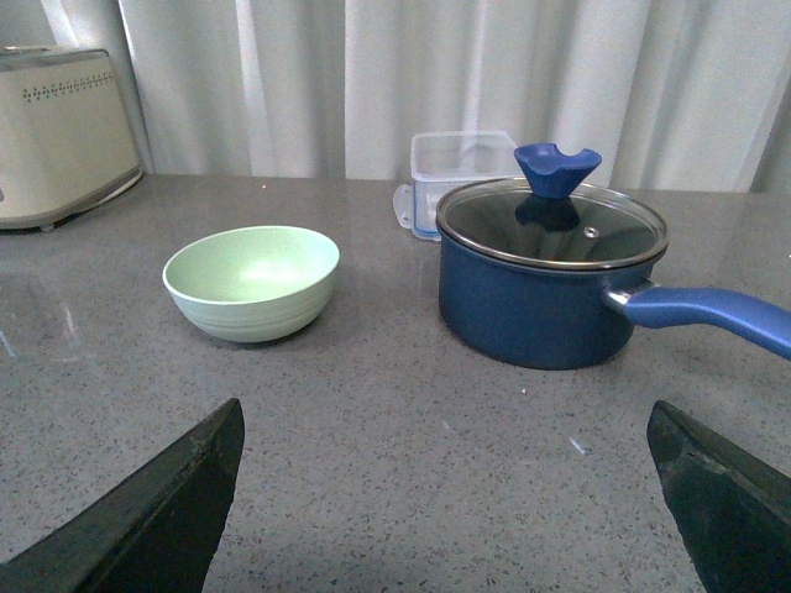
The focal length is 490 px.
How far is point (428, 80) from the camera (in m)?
0.67
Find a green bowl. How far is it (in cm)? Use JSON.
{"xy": [253, 283], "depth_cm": 42.8}
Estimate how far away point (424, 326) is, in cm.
40.0
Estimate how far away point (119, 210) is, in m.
0.65
